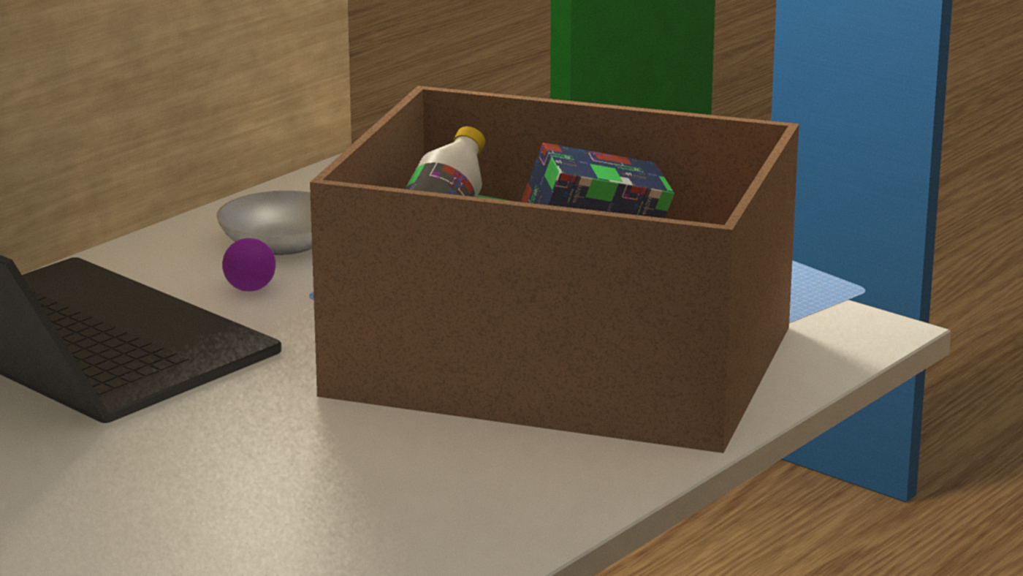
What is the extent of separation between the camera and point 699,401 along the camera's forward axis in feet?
7.304

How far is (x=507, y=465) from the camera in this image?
7.274 feet

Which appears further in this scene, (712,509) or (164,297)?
(712,509)

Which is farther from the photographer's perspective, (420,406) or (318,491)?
(420,406)

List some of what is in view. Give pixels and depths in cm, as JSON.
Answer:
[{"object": "laptop", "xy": [112, 339], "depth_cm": 244.3}]

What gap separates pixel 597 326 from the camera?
2229 mm

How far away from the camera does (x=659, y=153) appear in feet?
8.085

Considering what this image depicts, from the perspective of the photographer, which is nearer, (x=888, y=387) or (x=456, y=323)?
(x=456, y=323)

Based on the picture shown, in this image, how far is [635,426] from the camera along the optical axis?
225.6 cm

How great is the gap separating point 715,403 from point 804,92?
5.837 ft

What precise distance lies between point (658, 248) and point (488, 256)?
162mm

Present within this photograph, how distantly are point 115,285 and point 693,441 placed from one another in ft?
2.253

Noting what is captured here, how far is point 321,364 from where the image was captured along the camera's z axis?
233.4 centimetres

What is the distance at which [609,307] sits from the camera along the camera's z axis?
221.8 centimetres

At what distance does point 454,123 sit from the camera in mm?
2521

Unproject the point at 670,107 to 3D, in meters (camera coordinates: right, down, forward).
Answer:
(0.343, -0.389, 5.271)

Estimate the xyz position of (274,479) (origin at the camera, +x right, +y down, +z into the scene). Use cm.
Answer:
(-21.3, 17.1, 219.2)

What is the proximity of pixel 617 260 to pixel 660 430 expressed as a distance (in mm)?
170
